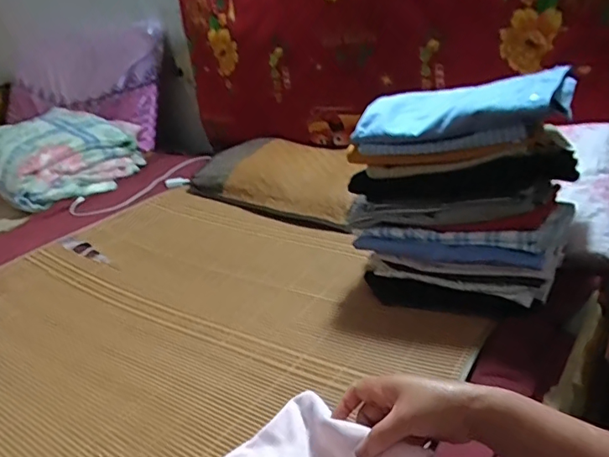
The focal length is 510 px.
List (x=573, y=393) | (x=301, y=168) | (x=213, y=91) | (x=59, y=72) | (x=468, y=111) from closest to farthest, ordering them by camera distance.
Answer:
(x=573, y=393) < (x=468, y=111) < (x=301, y=168) < (x=213, y=91) < (x=59, y=72)

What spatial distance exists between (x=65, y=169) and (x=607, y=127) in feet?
4.524

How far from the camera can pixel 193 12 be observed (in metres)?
1.623

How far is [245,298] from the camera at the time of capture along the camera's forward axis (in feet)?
3.062

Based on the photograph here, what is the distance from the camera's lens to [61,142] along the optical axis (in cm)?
150.3

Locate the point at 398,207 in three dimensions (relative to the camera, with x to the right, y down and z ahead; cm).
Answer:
(14.9, -3.4, 81.0)

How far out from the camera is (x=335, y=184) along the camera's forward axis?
1.226m

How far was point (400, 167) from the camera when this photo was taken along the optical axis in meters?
0.779

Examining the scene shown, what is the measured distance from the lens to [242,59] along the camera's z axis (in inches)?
60.76

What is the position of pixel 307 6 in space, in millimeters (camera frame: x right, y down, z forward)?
(8, -607, 1394)

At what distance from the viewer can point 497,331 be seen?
2.302 feet

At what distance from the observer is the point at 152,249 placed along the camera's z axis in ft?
3.777

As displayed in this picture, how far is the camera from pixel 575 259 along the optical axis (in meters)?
0.800

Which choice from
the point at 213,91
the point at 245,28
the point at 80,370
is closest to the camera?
the point at 80,370

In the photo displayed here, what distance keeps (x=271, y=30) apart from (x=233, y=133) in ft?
1.253

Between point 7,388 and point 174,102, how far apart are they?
4.748 feet

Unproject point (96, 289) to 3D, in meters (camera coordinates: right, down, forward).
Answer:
(-0.414, 0.121, 1.015)

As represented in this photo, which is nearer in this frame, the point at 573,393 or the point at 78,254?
the point at 573,393

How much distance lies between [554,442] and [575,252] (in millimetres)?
453

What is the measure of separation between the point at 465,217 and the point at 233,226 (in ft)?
2.034

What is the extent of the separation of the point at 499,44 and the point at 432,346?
2.543 ft

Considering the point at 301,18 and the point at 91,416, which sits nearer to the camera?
the point at 91,416

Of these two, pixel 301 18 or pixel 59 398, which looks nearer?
pixel 59 398
